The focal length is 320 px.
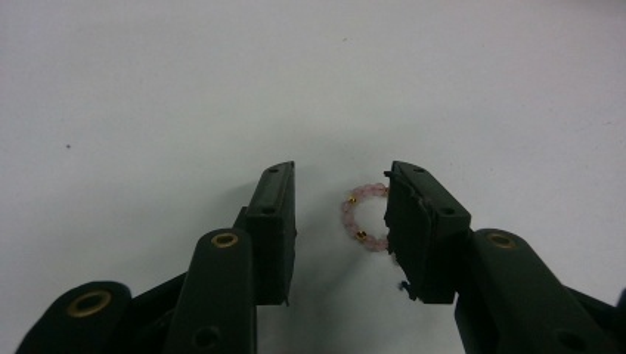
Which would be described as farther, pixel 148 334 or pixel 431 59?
pixel 431 59

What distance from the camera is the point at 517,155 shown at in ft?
0.446

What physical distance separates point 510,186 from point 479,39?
0.282 ft

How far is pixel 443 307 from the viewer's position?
0.354 ft

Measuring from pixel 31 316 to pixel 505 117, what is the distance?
19.8 cm

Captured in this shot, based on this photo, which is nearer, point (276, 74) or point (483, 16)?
point (276, 74)

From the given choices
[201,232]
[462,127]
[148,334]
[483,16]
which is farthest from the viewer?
[483,16]

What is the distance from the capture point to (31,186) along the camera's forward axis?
0.408 feet

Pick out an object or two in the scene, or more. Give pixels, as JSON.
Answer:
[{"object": "bead ring", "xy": [363, 216]}]

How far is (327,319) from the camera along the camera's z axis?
0.347 ft

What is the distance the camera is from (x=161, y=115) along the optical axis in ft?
0.461

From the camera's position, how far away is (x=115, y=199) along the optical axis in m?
0.123

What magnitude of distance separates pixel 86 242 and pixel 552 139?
7.63 inches

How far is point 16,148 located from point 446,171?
178 mm

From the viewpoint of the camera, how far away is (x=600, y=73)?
0.159 m

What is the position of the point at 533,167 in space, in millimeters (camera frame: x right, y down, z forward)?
(92, -4, 133)

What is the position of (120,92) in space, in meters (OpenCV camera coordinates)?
(-0.088, -0.039, 0.146)

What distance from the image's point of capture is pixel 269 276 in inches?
2.98
